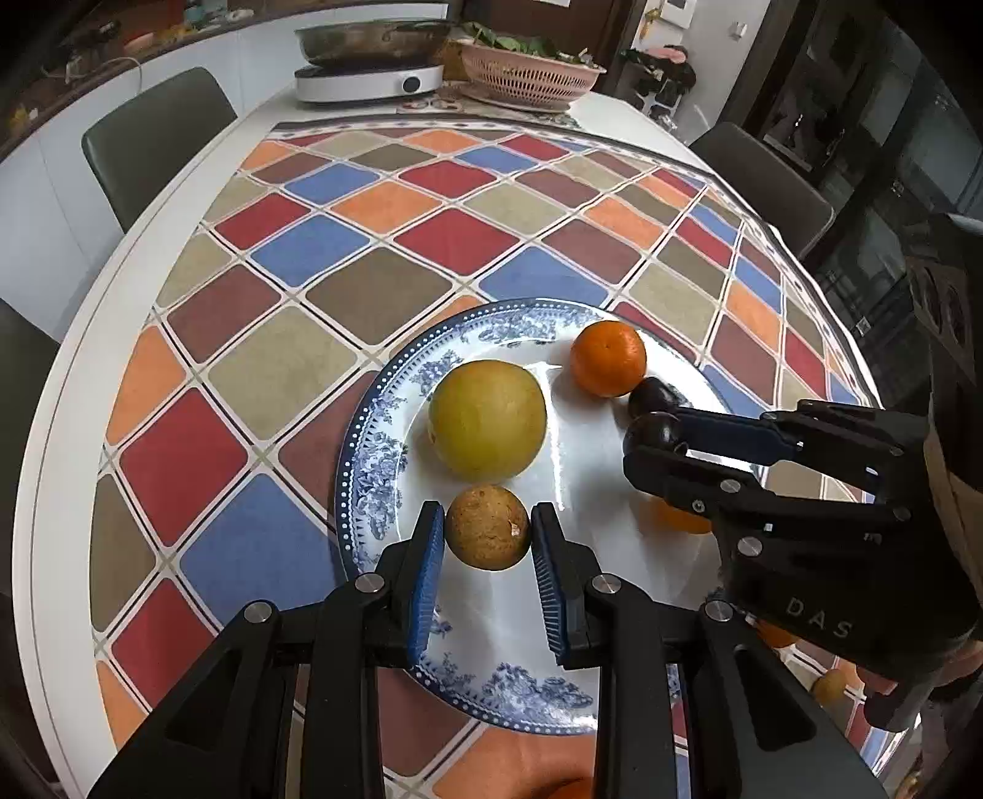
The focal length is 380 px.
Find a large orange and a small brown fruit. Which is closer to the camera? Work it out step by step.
Large orange: pixel (609, 351), depth ≈ 17.1 cm
Small brown fruit: pixel (486, 531), depth ≈ 10.7 cm
Comparison: 10.7 < 17.1
Answer: small brown fruit
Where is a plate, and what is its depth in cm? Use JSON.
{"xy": [489, 661], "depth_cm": 12.2}
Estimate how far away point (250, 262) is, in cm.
21.0
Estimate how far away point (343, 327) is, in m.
0.194
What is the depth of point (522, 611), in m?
0.138
